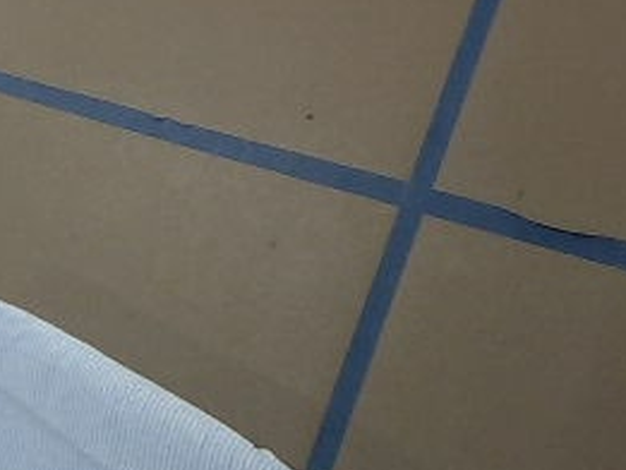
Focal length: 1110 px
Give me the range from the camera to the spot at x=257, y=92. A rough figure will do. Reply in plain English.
Depth: 47 centimetres.

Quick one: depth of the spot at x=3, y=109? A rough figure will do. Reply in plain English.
53 centimetres, roughly.

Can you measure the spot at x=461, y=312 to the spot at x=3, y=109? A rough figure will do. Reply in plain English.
I get 26 centimetres.

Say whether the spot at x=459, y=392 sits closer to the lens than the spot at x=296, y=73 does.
Yes.

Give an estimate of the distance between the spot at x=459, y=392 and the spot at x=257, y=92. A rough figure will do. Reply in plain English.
approx 15 centimetres

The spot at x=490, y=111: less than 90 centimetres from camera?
Yes.

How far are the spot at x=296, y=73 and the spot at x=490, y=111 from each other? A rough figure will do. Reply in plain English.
About 9 centimetres.

